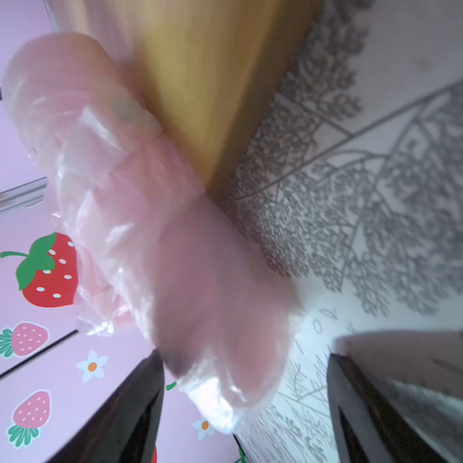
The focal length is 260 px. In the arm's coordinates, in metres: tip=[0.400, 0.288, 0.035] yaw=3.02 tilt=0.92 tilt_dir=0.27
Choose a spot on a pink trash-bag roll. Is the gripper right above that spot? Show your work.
Pink trash-bag roll: at (64, 111)
Spot straight below the gripper: (244, 374)
Offset right in the image ≈ -0.087 m
Offset up in the image ≈ 0.066 m
Image right, in the arm's axes = (cos(yaw), sin(yaw)) = (cos(3.02), sin(3.02)) = (-0.993, 0.121)
Image up, in the arm's axes = (-sin(yaw), cos(yaw)) = (-0.121, -0.993)
Move = offset right * image right + offset up * image up = -0.087 * (-0.993, 0.121) + 0.066 * (-0.121, -0.993) = (0.078, -0.076) m
Goal = tip + move = (0.400, 0.288) + (0.078, -0.076) = (0.478, 0.212) m
Length of the move = sqrt(0.078^2 + (-0.076)^2) = 0.109 m
Lined up (within 0.02 m)? 0.109 >= 0.02, so no
